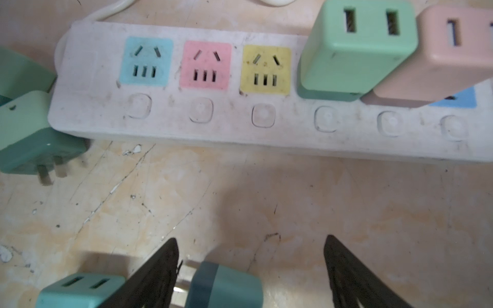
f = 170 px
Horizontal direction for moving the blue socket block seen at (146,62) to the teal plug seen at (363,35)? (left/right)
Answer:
right
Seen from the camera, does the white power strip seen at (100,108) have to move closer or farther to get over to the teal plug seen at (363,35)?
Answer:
closer
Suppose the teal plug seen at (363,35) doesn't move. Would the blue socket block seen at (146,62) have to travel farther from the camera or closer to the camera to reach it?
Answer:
closer
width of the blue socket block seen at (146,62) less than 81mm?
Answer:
yes
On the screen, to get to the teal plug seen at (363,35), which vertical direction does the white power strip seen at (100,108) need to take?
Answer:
up
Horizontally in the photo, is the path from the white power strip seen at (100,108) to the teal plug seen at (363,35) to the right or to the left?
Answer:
right
